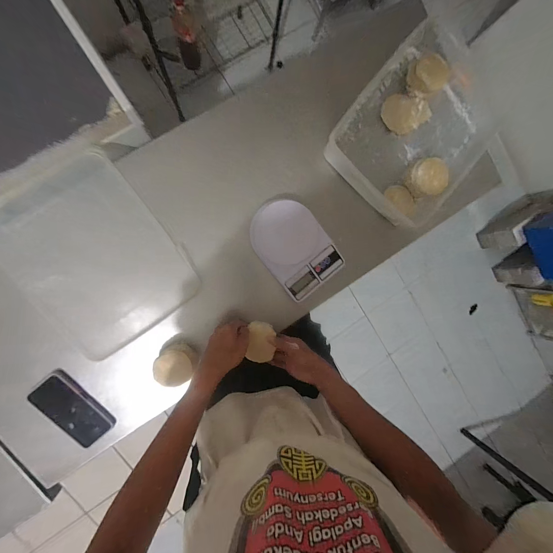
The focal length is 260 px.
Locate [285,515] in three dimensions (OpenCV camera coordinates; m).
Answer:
(0.008, 0.224, 0.244)

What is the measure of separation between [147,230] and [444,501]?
2.214 feet

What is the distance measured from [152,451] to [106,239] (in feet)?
1.326

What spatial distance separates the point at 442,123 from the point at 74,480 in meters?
1.159

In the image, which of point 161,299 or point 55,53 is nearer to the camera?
point 161,299

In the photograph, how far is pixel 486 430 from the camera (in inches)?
64.47

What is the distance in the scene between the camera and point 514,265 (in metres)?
1.487

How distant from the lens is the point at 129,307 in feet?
1.831

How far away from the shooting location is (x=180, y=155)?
0.551 metres

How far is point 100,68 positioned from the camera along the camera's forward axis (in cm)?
48.3

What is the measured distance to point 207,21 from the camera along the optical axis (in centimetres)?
107.4

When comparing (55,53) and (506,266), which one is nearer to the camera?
(55,53)

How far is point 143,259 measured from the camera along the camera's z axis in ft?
1.825

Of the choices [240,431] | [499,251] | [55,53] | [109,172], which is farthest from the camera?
[499,251]

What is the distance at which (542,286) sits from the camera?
58.05 inches

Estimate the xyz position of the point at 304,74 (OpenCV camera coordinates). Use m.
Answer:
(0.056, -0.414, 0.532)

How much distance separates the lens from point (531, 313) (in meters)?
1.680

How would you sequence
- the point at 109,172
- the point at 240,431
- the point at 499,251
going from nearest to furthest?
the point at 240,431
the point at 109,172
the point at 499,251

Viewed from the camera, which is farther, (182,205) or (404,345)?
(404,345)

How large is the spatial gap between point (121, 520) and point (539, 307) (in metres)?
2.225

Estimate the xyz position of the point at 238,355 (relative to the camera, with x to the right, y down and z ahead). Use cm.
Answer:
(-6.7, 13.8, 45.3)

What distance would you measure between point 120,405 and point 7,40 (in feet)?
3.523

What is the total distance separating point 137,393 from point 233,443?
11.42 inches
